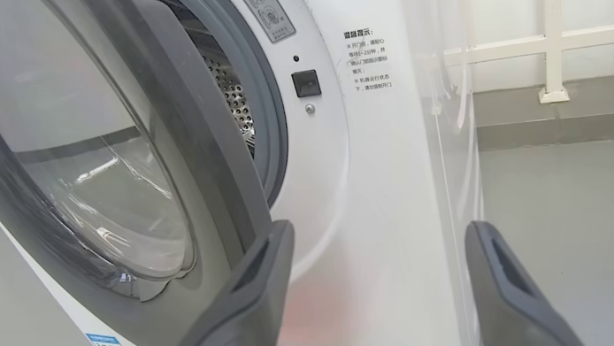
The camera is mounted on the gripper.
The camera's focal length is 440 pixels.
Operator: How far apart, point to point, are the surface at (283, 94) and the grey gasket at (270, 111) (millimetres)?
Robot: 20 mm
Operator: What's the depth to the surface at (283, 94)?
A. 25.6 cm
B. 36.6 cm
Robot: B.
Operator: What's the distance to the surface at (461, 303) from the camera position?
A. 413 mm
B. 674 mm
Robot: A.
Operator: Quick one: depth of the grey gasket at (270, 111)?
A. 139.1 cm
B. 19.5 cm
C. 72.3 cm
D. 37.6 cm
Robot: D.
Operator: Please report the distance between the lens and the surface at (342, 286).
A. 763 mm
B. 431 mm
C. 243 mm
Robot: B.
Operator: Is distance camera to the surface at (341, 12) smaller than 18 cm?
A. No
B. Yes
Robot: A.
